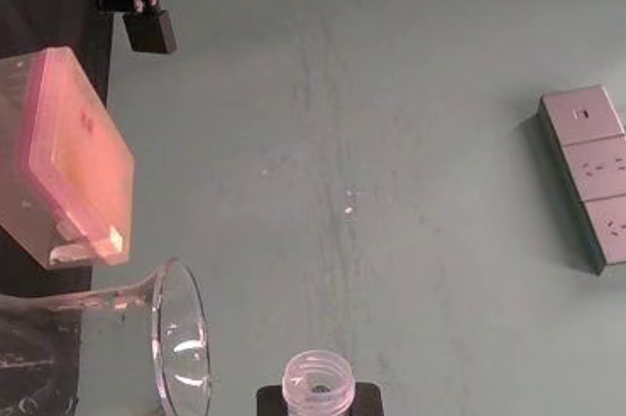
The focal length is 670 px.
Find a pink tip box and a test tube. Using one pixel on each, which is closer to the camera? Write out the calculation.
Pink tip box: pixel (44, 161), depth ~ 34.0 cm
Test tube: pixel (318, 381), depth ~ 15.3 cm
Compare the depths: 15.3 < 34.0
Answer: test tube
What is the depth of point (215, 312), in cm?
83.5
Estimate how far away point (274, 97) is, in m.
0.992
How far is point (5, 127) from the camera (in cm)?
34.6
